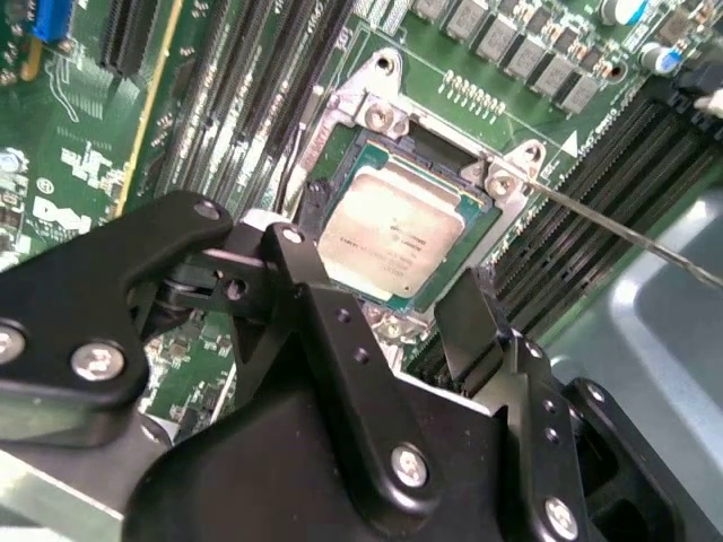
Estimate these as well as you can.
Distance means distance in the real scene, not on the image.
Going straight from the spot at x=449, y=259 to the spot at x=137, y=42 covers 0.121 metres.
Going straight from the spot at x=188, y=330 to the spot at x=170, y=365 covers 0.024 metres.
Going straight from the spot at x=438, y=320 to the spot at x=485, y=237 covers 0.036 metres.
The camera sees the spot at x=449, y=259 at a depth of 0.169 metres.
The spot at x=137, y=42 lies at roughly 0.121 metres from the camera.
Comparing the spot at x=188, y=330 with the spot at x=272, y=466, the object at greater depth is the spot at x=188, y=330.
